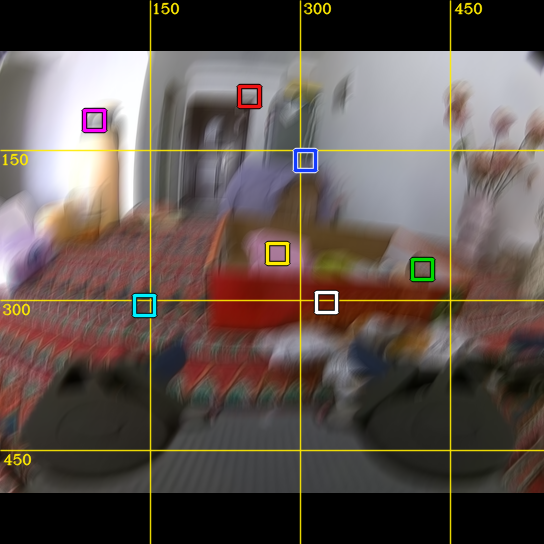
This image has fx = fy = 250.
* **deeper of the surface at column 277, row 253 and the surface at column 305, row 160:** The surface at column 305, row 160.
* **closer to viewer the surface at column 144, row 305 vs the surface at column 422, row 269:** The surface at column 144, row 305.
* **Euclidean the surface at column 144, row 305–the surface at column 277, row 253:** 6.4 in.
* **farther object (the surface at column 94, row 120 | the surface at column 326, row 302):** The surface at column 94, row 120.
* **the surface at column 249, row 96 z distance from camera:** 148.1 in.
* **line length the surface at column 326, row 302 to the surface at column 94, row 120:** 24.9 in.
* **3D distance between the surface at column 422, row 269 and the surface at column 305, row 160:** 114.1 in.
